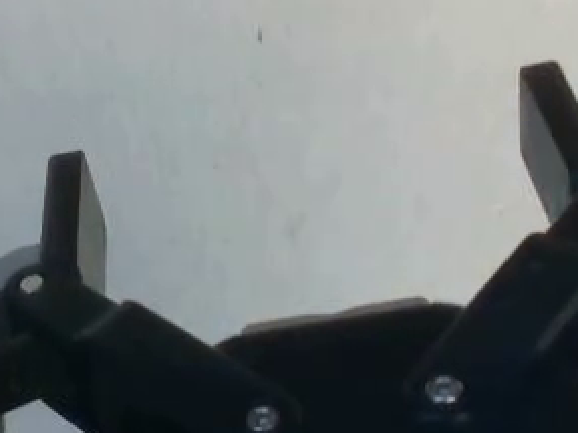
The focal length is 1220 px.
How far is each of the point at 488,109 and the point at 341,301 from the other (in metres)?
0.102

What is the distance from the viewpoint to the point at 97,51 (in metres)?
0.472

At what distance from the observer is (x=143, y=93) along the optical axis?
480mm

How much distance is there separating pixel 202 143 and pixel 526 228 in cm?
13.4

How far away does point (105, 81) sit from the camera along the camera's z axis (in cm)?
47.7

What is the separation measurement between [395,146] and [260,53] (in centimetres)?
6.5

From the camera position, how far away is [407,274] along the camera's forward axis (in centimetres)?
51.7

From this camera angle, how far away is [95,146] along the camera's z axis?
49.1cm

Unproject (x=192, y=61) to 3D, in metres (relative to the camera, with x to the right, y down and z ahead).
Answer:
(-0.037, -0.059, 0.473)

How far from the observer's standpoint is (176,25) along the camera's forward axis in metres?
0.466

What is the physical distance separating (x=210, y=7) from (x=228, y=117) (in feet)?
0.147

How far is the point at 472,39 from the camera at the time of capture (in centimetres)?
46.8

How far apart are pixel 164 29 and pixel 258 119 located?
0.051 m

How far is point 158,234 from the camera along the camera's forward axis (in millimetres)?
510

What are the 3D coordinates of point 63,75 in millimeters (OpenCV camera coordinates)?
(-88, -55, 477)

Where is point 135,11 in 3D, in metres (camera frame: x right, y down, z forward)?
(-0.058, -0.077, 0.464)

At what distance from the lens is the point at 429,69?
474mm
